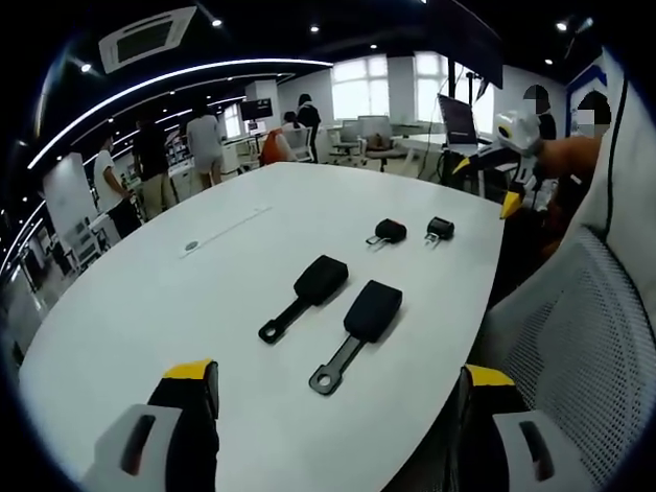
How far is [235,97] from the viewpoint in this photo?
5.290m

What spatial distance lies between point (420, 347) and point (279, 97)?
24.450ft

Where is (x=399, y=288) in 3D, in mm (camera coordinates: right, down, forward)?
(108, 64, 319)

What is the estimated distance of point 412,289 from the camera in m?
0.313

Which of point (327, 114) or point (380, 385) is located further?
point (327, 114)

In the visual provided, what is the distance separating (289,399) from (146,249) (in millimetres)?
639

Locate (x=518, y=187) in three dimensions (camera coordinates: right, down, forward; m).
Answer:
(0.293, -0.098, 0.241)

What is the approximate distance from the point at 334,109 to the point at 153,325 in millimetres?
5970

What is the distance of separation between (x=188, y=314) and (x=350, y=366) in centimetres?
27.3

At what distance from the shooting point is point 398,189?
66.5 centimetres

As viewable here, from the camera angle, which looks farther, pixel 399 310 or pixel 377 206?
pixel 377 206

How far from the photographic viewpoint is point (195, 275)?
0.394 m

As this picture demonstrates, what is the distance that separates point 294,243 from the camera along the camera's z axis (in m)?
0.447

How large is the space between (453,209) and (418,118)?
15.219 feet

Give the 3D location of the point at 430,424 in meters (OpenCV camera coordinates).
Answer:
(0.103, 0.178, 0.151)

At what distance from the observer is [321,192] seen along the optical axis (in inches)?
26.79

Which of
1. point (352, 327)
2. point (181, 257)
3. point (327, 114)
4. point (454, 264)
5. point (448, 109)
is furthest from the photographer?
point (327, 114)

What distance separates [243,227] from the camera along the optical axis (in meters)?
0.540

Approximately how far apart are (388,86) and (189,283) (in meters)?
5.347

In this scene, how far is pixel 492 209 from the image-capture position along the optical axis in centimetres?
53.0

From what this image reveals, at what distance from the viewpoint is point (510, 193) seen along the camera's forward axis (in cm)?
25.3

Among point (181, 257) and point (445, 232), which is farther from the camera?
point (181, 257)

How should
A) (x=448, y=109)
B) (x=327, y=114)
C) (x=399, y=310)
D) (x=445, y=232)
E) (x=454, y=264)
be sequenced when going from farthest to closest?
(x=327, y=114)
(x=448, y=109)
(x=445, y=232)
(x=454, y=264)
(x=399, y=310)
